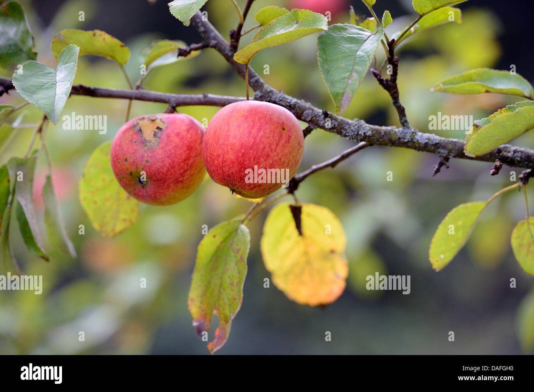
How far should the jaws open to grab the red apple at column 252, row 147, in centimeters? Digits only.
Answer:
5.4
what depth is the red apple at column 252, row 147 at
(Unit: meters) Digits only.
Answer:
0.318
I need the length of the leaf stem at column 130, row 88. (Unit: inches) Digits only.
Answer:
1.4
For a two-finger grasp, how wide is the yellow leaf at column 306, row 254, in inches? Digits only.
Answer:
2.4
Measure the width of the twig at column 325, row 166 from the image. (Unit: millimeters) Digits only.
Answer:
4
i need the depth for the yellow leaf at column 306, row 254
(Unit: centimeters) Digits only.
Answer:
44.5
